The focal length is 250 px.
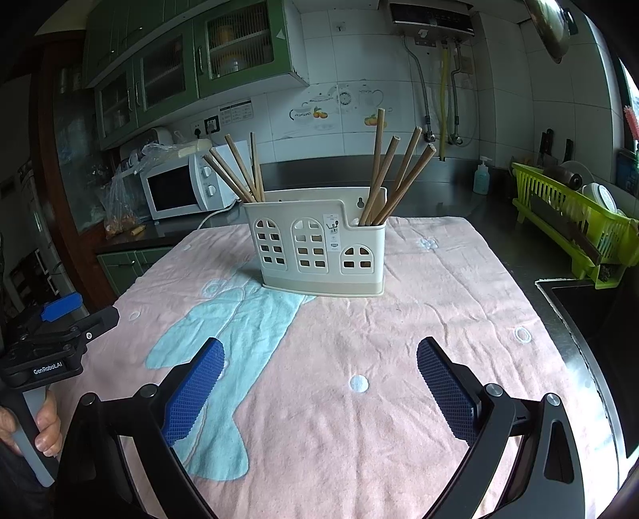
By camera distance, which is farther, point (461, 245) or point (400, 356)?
point (461, 245)

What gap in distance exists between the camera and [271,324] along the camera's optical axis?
321 mm

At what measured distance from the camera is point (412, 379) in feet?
0.74

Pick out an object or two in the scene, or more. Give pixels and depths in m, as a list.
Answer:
- utensil holder [319, 251]: 0.326 m
- towel [359, 339]: 0.282 m

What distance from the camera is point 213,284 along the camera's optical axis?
422 mm

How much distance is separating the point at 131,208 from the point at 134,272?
355 mm

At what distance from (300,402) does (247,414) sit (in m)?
0.06

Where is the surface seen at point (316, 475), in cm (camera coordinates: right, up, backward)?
(-0.2, -17.3, -15.5)

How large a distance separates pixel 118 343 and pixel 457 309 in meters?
0.53

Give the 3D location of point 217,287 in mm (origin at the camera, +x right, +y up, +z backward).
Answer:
(-181, -28, -413)

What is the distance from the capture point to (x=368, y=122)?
927mm

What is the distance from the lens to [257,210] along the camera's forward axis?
0.32 meters

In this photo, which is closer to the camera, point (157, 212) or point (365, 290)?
point (365, 290)

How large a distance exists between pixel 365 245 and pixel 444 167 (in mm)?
935

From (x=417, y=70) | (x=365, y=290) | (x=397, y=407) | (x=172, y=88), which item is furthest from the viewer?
(x=417, y=70)

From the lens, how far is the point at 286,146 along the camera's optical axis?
3.410 ft

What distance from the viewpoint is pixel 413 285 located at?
0.36 metres

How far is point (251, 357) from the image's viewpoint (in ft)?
0.91
